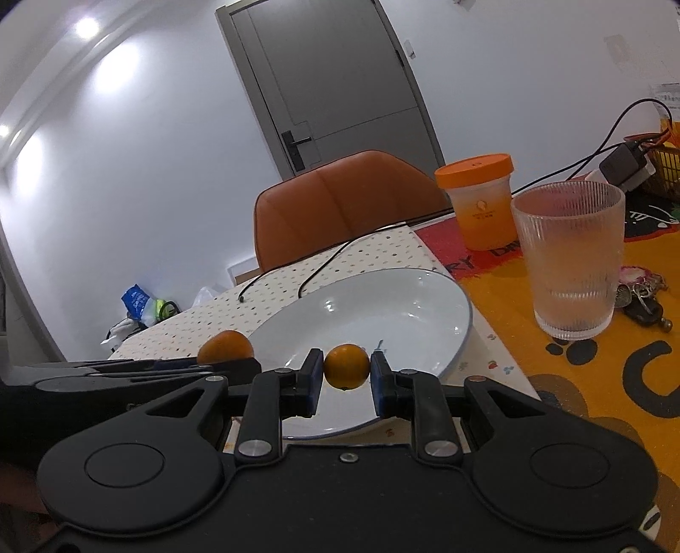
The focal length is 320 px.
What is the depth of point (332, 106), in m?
1.51
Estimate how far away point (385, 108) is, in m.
1.52
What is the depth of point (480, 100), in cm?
96.4
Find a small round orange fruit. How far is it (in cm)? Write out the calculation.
Pixel: (347, 367)
Endpoints: (346, 343), (346, 390)
Span in pixels = 390 − 343 = 47 px
Actual span ≈ 1.9 cm
Distance = focal length × actual span ÷ span in pixels = 320 × 1.9 ÷ 47 = 12.9 cm
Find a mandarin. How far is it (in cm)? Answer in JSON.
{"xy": [225, 347], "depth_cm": 19.4}
